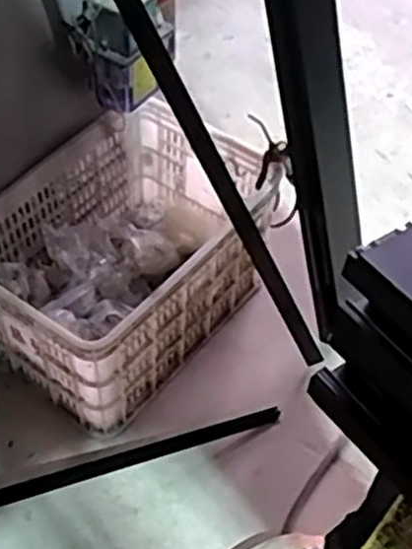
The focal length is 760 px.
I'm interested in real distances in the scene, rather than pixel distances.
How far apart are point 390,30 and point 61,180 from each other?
112.9 cm

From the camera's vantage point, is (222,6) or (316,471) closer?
(316,471)

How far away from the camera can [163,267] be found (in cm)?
150.9

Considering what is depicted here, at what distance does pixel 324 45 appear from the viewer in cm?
120.8

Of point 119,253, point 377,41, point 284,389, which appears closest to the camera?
point 284,389

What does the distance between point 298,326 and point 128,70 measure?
1.791ft

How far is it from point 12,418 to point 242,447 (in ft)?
1.378

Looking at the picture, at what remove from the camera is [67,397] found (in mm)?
1305

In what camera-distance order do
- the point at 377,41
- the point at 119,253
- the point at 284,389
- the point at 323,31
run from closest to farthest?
1. the point at 323,31
2. the point at 284,389
3. the point at 119,253
4. the point at 377,41

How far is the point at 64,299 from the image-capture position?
1371 millimetres

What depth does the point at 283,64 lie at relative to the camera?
1175 millimetres

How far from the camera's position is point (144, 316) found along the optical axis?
1.181m

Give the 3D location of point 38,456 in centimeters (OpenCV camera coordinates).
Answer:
(-29.1, 31.7, 129.4)

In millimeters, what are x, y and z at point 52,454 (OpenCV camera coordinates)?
(-267, 314, 1295)

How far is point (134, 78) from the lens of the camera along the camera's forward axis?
1339 mm

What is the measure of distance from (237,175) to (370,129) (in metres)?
0.588

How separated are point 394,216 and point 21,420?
91.7cm

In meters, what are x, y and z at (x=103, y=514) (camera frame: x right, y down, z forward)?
(-0.169, 0.398, 1.230)

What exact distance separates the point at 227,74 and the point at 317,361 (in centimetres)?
85.8

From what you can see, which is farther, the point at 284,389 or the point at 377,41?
the point at 377,41

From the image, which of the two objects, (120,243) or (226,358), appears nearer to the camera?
(226,358)

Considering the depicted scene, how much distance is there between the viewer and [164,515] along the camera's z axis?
4.036ft

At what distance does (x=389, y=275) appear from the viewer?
0.896ft
